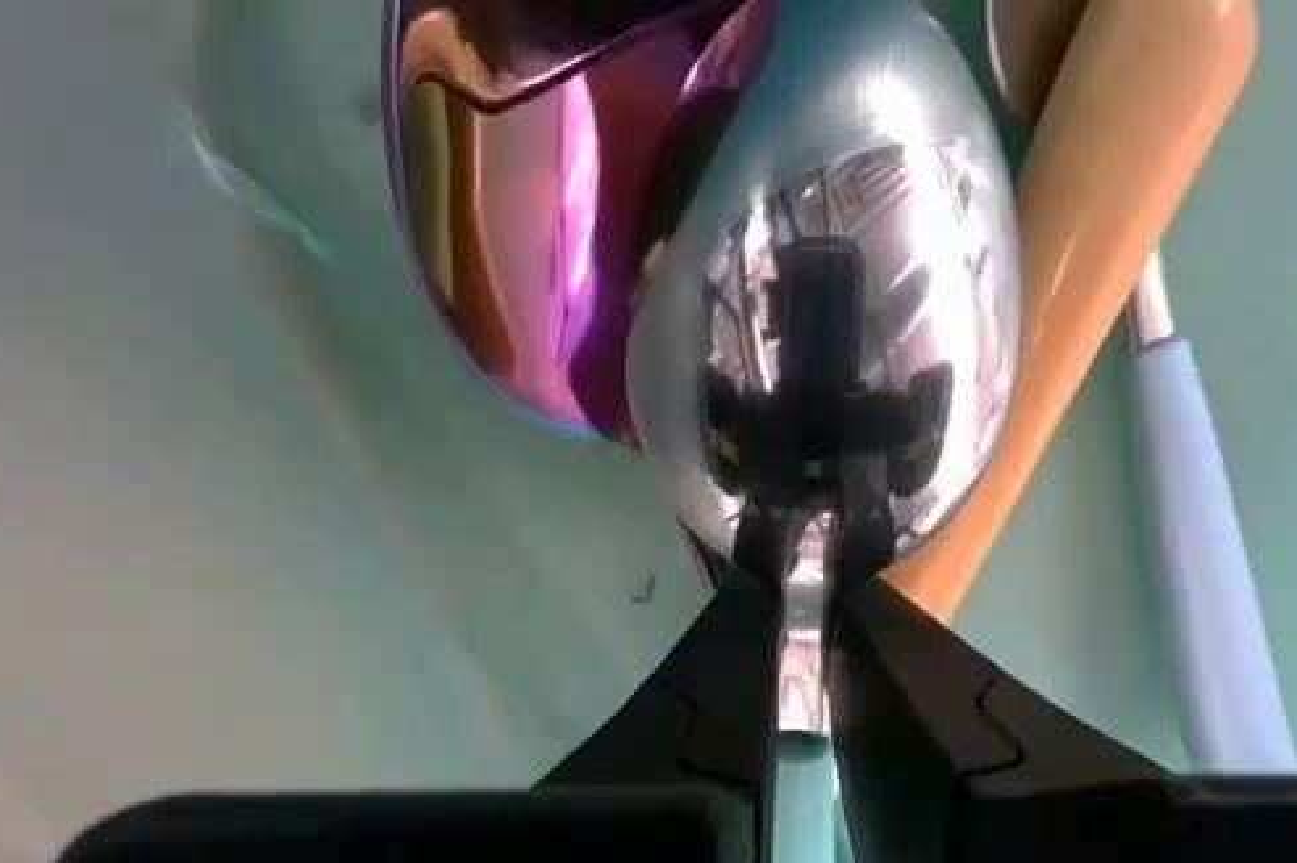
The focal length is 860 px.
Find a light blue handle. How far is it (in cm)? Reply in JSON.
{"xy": [1193, 567], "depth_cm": 12.5}
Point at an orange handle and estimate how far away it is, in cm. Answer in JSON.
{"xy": [1103, 188], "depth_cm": 9.2}
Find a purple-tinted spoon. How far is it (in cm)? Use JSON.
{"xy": [514, 209], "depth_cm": 8.3}
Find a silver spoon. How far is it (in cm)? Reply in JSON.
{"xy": [816, 290], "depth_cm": 8.2}
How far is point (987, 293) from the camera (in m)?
0.09
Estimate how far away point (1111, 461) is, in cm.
12.4
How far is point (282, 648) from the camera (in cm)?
12.5
